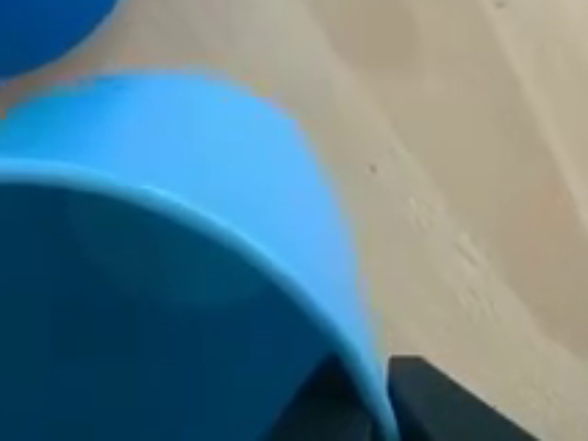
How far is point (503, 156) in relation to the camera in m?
0.233

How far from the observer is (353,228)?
0.232 metres

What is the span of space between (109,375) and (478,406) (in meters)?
0.094

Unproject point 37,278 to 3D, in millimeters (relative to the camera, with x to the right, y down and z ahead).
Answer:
(-47, 11, 166)

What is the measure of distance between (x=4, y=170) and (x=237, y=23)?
16.0cm

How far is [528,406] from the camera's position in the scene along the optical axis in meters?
0.228

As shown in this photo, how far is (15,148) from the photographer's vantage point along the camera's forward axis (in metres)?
0.092

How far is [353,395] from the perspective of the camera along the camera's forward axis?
9.0cm

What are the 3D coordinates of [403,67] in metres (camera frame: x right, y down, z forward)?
(0.029, -0.040, 0.236)

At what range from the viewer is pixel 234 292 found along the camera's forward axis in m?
0.176

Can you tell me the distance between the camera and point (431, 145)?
0.768 feet

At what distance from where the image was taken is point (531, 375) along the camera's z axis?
0.228 metres

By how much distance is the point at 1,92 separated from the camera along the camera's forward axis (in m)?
0.242

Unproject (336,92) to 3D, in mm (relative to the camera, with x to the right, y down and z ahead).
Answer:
(11, -33, 236)
